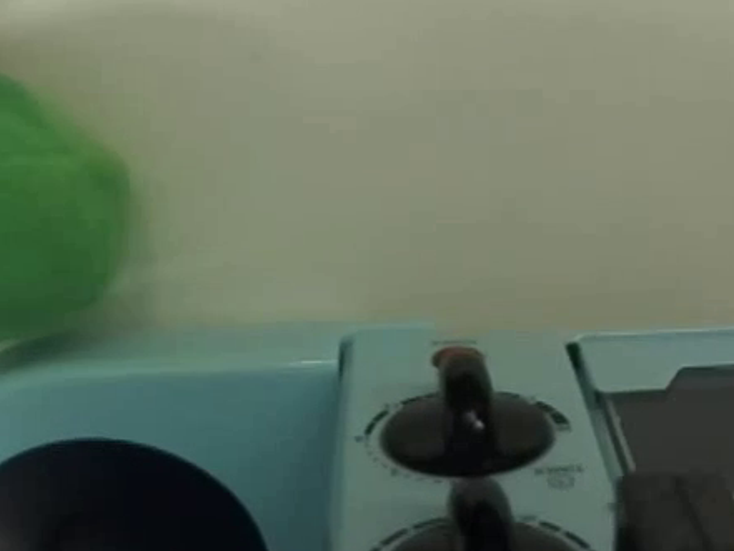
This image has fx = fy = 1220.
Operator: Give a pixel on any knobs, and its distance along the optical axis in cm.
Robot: (470, 433), 25.1 cm
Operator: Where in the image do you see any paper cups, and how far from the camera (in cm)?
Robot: I don't see any paper cups in this image.
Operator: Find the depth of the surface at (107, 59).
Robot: about 32.4 cm
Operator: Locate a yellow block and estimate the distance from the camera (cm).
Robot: This photo doesn't show any yellow block.
